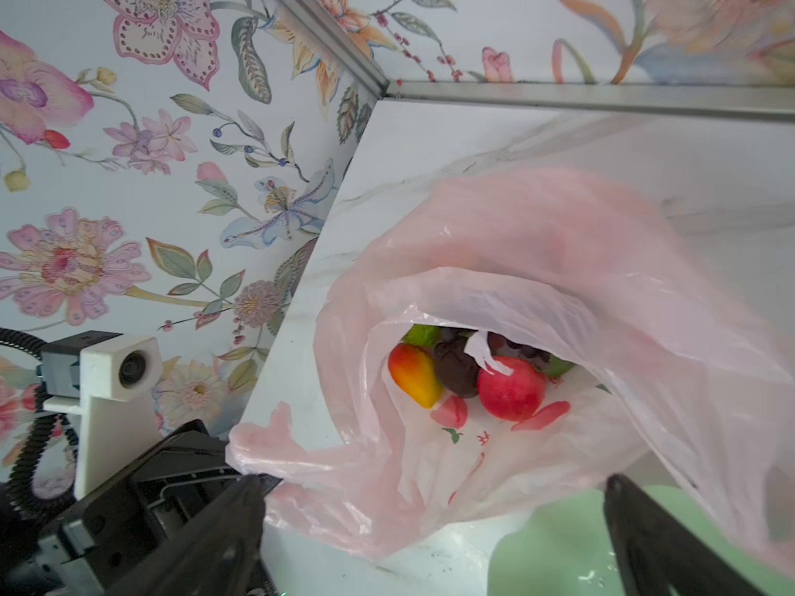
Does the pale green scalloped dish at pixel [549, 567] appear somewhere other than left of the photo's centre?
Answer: yes
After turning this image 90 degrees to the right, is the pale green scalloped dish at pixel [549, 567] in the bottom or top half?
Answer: bottom
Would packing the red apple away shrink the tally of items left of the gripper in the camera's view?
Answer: no
